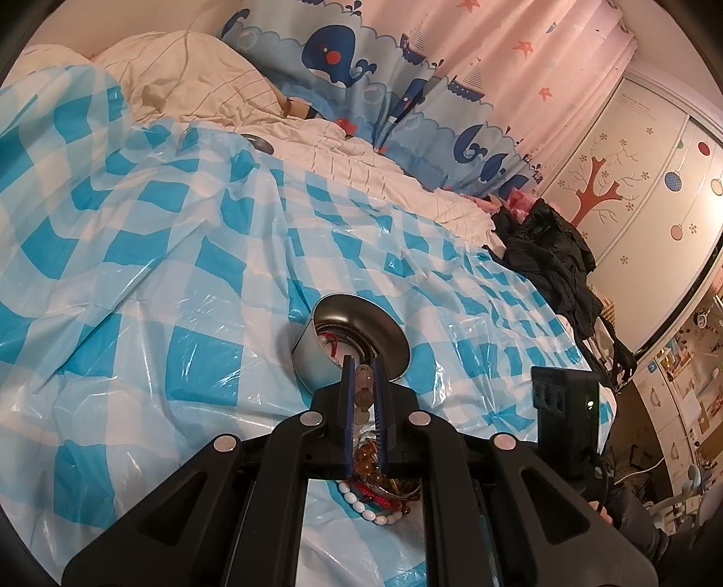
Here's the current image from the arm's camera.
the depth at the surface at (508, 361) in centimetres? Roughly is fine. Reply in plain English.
The range from the camera to the surface at (508, 361) is 42 cm.
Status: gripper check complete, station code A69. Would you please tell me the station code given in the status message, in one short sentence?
The station code is A69.
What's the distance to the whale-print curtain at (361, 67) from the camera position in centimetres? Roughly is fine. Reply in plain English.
From where the picture was taken, the whale-print curtain at (361, 67) is about 75 cm away.
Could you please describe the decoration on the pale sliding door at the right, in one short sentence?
It has a reddish-brown tree design with small flowers and hanging round ornaments.
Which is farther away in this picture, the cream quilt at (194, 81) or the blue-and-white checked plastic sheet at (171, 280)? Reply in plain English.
Ranking the cream quilt at (194, 81) and the blue-and-white checked plastic sheet at (171, 280) by depth, the farther comes out as the cream quilt.
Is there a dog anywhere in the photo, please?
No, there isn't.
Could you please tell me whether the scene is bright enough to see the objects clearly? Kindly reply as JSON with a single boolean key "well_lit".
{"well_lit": true}
